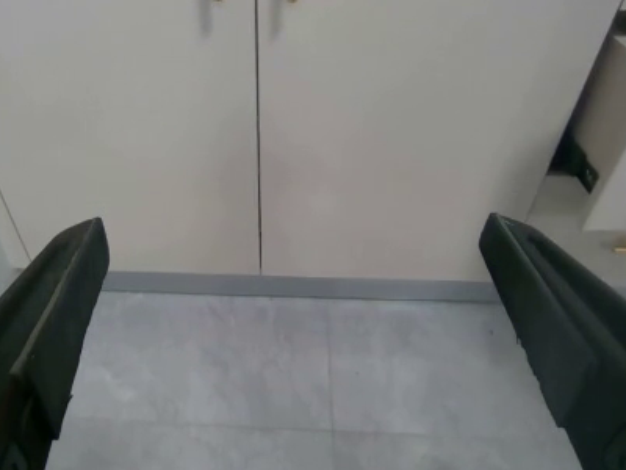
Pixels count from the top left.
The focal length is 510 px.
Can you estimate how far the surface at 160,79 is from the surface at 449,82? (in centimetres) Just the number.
37.8

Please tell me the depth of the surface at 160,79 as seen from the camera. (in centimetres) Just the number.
66.4

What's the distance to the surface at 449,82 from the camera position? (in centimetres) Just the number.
68.8

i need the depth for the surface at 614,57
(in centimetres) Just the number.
66.7

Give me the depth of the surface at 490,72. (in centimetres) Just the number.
68.0

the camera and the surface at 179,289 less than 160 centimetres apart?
Yes.

